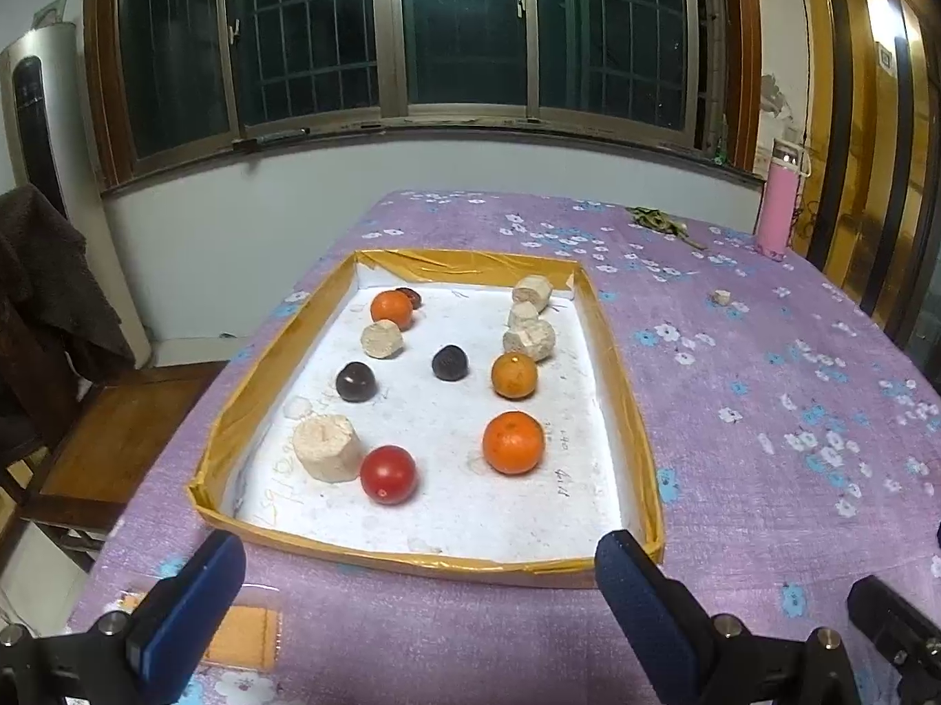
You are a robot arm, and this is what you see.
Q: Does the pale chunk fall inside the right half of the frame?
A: No
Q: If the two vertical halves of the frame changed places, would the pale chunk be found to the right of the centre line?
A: Yes
